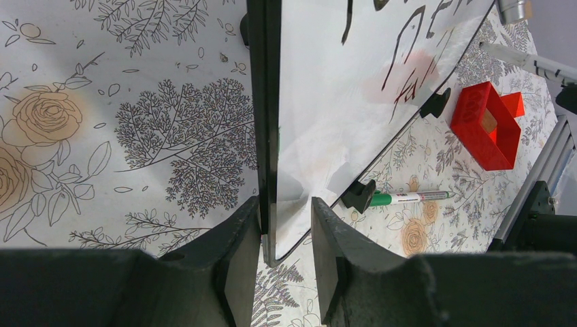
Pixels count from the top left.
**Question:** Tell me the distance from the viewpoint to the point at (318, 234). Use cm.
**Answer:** 10.6

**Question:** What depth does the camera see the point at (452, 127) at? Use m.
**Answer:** 0.350

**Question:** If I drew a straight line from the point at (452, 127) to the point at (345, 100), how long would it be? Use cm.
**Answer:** 29.5

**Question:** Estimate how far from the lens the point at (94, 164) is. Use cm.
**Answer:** 15.7

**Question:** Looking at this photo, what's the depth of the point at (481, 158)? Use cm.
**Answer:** 37.2

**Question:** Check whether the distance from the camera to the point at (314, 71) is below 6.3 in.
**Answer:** Yes.

